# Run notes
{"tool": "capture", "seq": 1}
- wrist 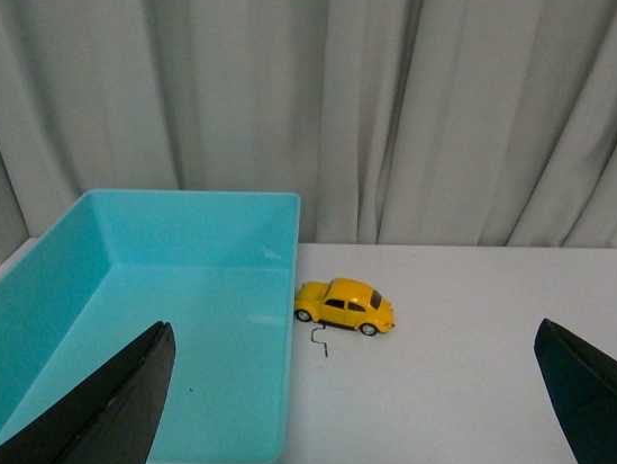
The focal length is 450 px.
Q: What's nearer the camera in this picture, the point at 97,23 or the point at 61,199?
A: The point at 97,23, it seems.
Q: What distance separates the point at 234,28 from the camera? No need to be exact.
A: I'd estimate 45 cm.
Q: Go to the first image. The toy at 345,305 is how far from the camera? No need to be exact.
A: 46 cm or so.
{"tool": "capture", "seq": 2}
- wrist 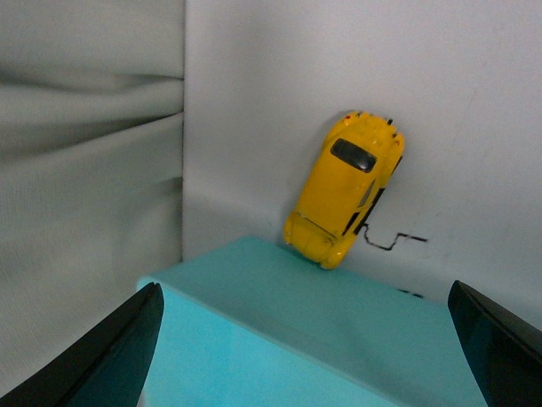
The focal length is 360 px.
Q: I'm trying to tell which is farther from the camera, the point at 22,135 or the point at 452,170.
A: The point at 452,170 is more distant.
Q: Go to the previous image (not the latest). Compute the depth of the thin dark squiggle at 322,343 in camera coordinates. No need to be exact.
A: I'd say 46 cm.
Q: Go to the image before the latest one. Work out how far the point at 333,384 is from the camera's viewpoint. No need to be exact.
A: About 41 cm from the camera.
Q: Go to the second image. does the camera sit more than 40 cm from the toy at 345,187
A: Nope
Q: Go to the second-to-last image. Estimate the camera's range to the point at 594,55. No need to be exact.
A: 48 cm.
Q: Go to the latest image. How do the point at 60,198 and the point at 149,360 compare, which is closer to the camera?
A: Looks like the point at 149,360.
